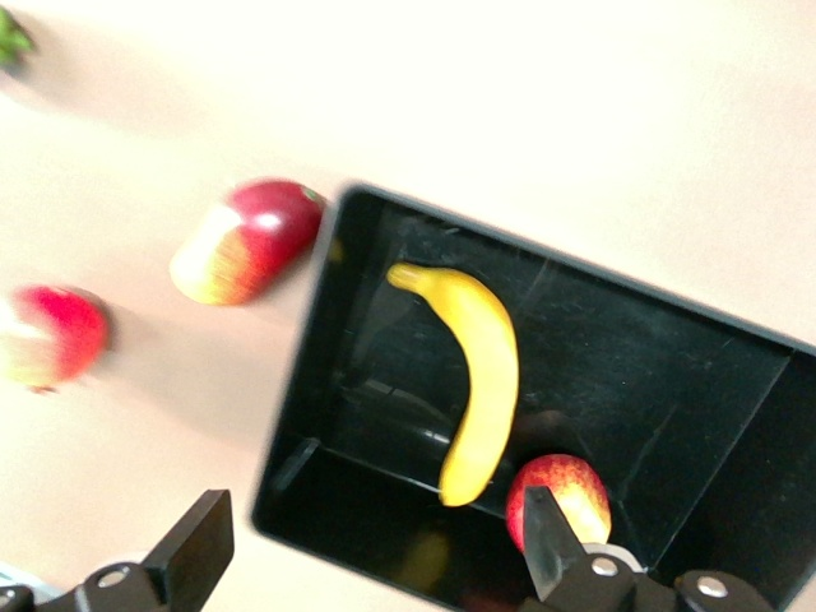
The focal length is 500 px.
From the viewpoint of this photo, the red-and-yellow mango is 31.7 centimetres away.
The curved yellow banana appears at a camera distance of 33.7 centimetres.
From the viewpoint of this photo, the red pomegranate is 36.3 centimetres away.
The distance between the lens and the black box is 35.9 centimetres.
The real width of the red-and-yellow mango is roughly 6.1 centimetres.
